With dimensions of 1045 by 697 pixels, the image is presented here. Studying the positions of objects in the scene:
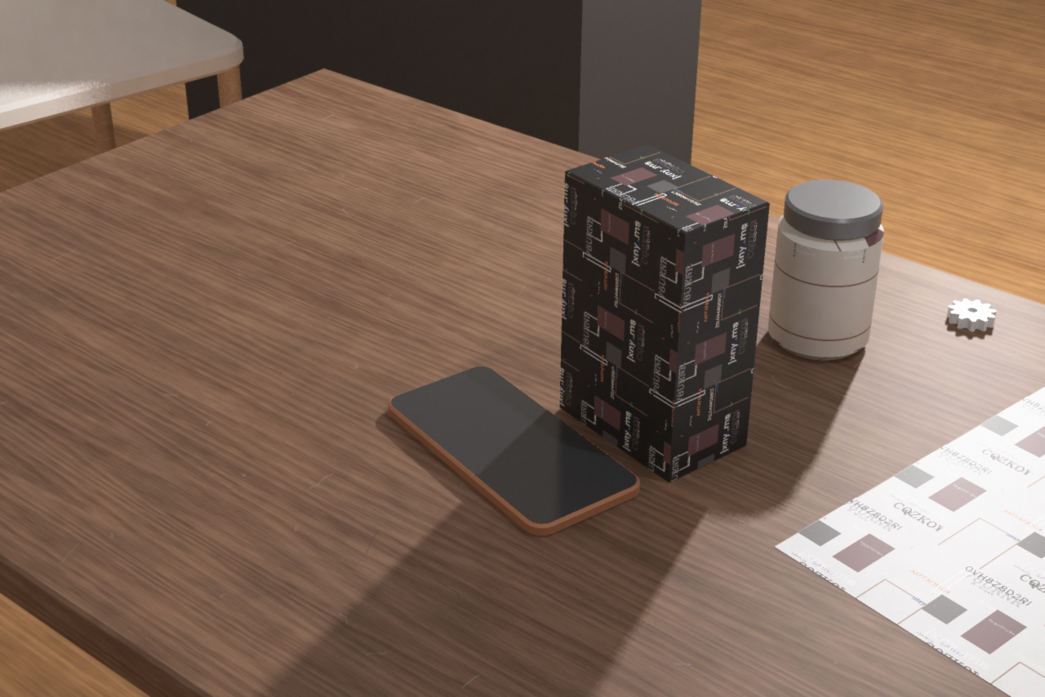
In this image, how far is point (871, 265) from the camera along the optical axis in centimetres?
98.2

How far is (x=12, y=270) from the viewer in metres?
1.112

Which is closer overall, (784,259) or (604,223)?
(604,223)

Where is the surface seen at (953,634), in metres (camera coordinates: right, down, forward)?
(0.216, 0.143, 0.786)

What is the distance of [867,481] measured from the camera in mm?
899

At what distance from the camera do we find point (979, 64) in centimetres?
318.4

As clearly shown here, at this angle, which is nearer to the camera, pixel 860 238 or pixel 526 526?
pixel 526 526

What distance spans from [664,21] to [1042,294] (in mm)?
783

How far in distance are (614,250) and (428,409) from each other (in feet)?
0.528

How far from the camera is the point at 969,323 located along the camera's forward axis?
3.434ft

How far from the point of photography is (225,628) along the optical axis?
0.786 meters

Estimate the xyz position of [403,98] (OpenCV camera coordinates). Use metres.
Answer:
(-0.106, -0.223, 1.396)

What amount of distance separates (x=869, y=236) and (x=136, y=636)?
0.500m

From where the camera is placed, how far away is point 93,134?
284.9 cm

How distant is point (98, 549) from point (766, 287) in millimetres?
497

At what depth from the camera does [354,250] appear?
3.745 feet

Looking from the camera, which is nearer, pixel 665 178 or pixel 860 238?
pixel 665 178

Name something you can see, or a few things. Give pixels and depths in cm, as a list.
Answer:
- gear (971, 315): 105.0 cm
- phone (513, 450): 90.9 cm
